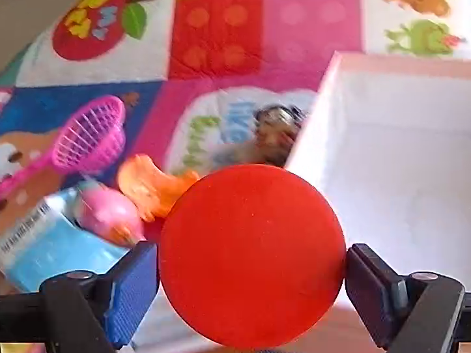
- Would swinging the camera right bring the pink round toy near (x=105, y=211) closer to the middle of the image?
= no
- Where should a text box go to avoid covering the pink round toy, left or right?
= right
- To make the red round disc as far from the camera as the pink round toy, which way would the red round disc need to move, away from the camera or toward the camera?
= away from the camera
